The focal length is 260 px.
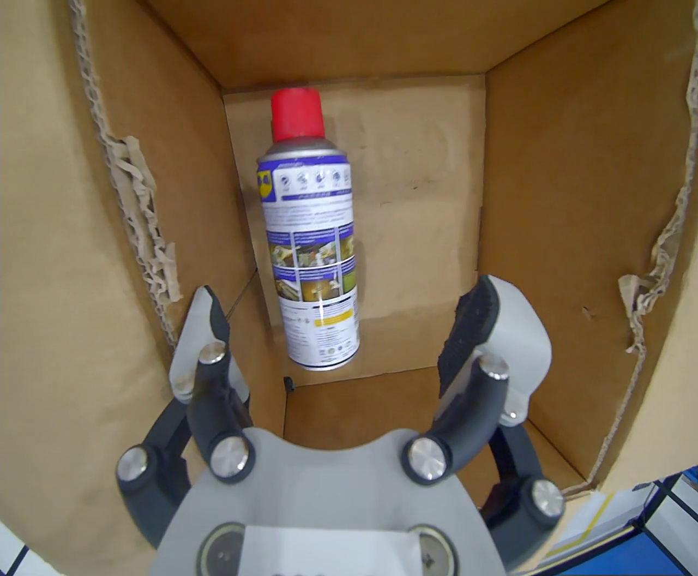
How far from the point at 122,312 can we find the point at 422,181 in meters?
0.229

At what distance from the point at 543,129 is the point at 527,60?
0.165ft

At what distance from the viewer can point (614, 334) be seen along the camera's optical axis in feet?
0.462

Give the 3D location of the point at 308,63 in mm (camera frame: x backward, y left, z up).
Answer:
(-166, 22, 142)

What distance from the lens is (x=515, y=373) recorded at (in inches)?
2.96

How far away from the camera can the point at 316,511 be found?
0.049 meters

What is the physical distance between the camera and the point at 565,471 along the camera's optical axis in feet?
0.573

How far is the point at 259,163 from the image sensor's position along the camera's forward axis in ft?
0.523

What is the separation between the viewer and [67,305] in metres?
0.079

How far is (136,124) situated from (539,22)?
209 millimetres

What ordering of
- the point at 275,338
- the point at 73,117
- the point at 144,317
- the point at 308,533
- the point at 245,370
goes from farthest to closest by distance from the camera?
the point at 275,338 → the point at 245,370 → the point at 144,317 → the point at 73,117 → the point at 308,533

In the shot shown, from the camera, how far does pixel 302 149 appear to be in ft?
0.492

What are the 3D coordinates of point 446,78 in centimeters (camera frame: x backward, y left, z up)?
(-20.6, -8.7, 16.6)

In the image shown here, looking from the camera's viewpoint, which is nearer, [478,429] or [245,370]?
[478,429]

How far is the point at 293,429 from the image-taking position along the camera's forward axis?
0.768 feet

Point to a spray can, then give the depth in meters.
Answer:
(311, 240), 0.165 meters

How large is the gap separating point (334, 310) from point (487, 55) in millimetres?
213

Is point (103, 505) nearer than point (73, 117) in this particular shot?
No
